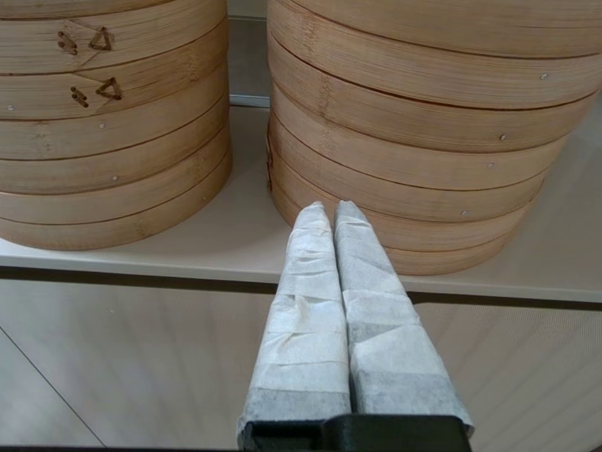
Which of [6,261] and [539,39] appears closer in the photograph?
[539,39]

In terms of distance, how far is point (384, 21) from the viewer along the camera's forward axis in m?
0.216

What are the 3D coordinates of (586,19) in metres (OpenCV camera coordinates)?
(0.143, -0.103, 0.203)

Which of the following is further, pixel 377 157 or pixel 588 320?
pixel 588 320

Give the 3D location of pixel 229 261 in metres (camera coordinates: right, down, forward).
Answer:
(-0.060, 0.030, 0.340)

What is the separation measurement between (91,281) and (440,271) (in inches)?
11.61

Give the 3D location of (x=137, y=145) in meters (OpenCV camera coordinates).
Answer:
(-0.122, -0.060, 0.300)

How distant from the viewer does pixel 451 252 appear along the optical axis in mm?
315

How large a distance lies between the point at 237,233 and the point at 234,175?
83 millimetres

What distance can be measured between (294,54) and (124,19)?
0.347 feet

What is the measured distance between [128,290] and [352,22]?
27.5 centimetres

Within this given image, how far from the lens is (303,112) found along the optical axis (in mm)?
283

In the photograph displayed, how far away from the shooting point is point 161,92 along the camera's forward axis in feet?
0.946

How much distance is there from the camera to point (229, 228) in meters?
0.370

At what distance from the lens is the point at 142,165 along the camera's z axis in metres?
0.313

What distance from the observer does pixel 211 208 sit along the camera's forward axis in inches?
15.24

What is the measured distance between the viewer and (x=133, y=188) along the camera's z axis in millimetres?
321

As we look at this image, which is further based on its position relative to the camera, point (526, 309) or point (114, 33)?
point (526, 309)

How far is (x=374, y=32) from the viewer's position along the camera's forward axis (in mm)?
222

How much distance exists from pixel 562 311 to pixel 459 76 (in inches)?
10.02

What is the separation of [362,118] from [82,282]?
271 mm
